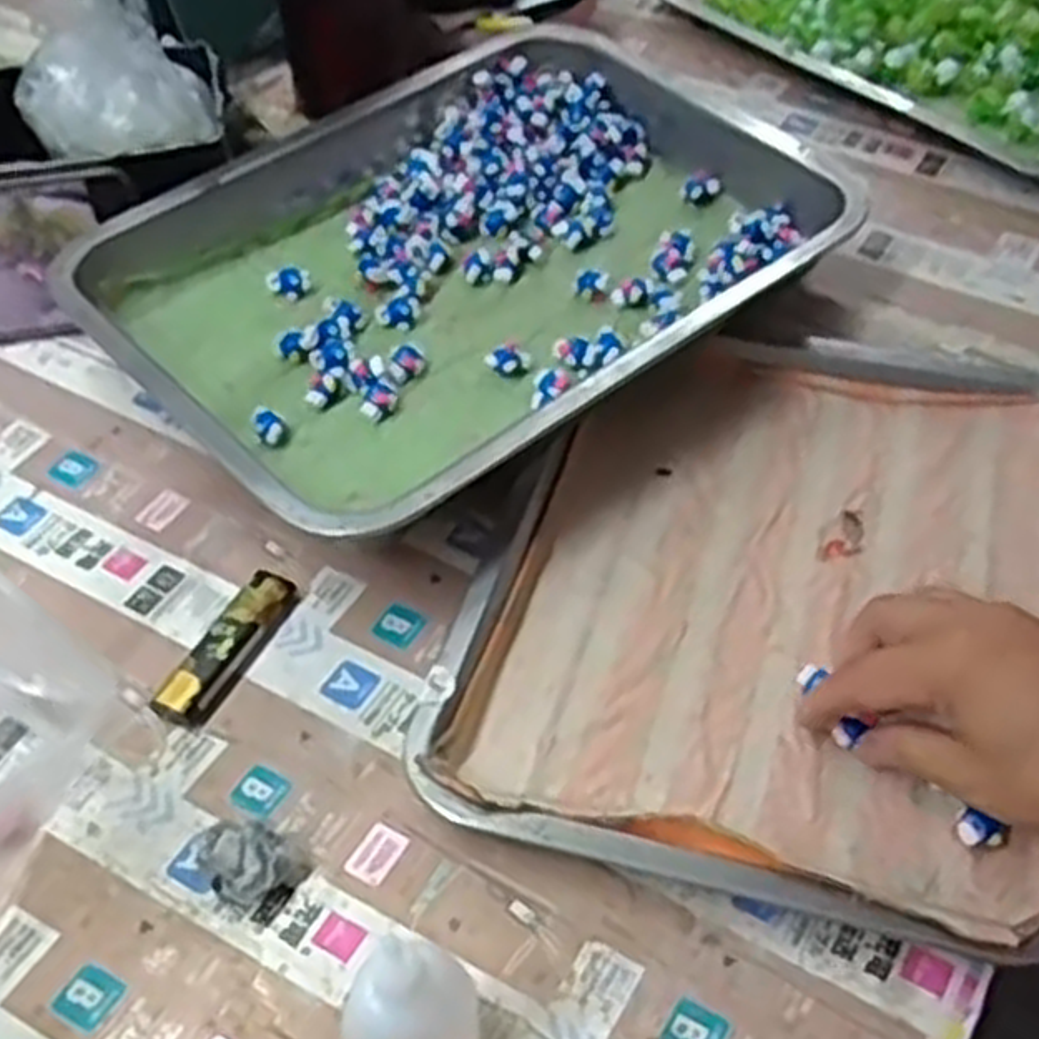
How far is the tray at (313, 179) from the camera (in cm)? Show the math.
Edges: (53, 292), (863, 200)
Actual size ~ 41.9 cm
Apparent size = sqrt((863 - 53)**2 + (292 - 200)**2) = 815 px
Focal length ~ 1190 px
Depth = focal length * actual size / apparent size = 1190 * 41.9 / 815 = 61.2 cm
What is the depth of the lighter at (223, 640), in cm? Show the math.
Edges: (285, 579), (168, 721)
Actual size ~ 7.8 cm
Apparent size = sqrt((285 - 168)**2 + (721 - 579)**2) = 184 px
Depth = focal length * actual size / apparent size = 1190 * 7.8 / 184 = 50.4 cm
